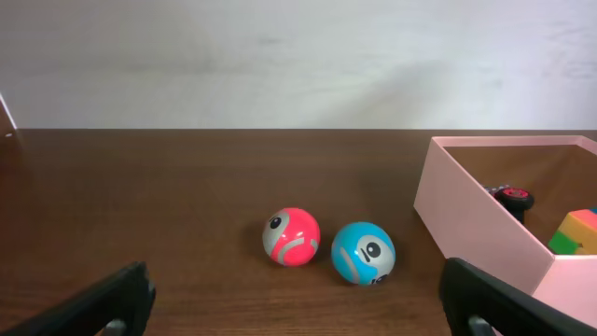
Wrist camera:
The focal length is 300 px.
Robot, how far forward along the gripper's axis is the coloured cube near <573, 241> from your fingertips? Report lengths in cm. 17.6 cm
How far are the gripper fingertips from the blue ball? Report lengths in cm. 18.6 cm
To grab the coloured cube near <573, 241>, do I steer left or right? right
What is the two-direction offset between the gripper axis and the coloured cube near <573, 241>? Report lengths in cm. right 28.4 cm, then down 13.2 cm
